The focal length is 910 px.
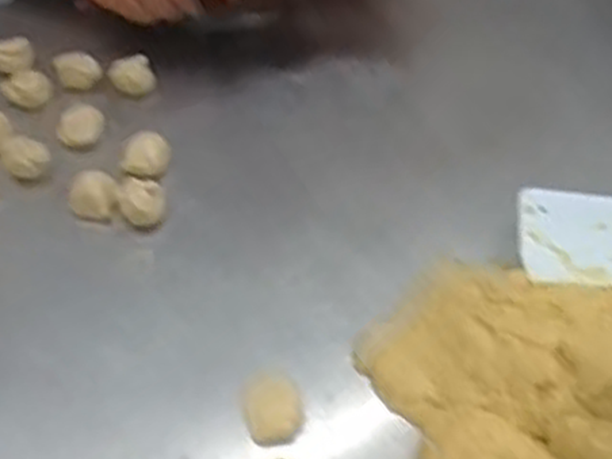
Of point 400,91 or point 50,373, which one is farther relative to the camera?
point 400,91

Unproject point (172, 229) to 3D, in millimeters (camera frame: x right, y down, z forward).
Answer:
(-101, 0, 705)

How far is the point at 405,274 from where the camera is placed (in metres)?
0.664

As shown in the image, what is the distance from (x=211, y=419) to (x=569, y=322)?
237 millimetres

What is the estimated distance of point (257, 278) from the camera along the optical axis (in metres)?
0.679

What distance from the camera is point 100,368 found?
62.9cm

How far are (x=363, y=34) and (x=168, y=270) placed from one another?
1.027 ft

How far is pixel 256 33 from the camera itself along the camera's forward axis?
2.756 ft

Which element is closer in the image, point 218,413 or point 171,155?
point 218,413

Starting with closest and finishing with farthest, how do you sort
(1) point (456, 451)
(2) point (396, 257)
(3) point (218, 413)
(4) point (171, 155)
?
1. (1) point (456, 451)
2. (3) point (218, 413)
3. (2) point (396, 257)
4. (4) point (171, 155)

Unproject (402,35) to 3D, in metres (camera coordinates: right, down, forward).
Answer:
(0.091, -0.183, 0.858)

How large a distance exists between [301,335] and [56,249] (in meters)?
0.200

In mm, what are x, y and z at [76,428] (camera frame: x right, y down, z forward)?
(-146, 127, 597)

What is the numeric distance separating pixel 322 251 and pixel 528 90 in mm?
236

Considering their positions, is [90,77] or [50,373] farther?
[90,77]

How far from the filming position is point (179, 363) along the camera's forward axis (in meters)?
0.630

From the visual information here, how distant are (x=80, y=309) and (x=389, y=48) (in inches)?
15.24

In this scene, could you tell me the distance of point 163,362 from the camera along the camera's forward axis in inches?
24.86

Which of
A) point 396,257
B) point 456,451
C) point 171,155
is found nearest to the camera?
point 456,451

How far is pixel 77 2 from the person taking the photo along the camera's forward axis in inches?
32.15

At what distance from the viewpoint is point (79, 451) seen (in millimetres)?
585

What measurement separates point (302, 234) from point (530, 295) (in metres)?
0.193

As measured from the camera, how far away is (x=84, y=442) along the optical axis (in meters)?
0.590
